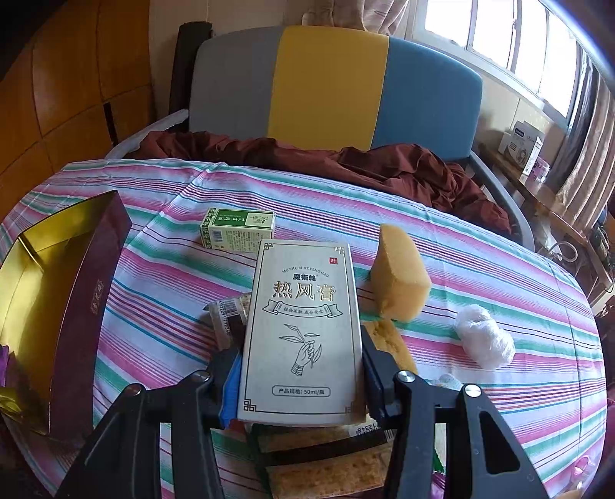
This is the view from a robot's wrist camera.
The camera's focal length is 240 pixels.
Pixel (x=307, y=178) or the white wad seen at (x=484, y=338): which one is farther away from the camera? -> Pixel (x=307, y=178).
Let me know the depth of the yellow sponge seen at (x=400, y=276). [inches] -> Estimated at 7 in.
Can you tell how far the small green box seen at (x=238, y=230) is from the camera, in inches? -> It's 8 in away.
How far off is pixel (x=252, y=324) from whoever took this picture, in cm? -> Its depth is about 10 cm.
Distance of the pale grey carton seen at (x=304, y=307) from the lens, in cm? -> It's 11 cm away.
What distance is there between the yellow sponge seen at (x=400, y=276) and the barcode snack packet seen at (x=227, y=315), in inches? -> Roughly 5 in.
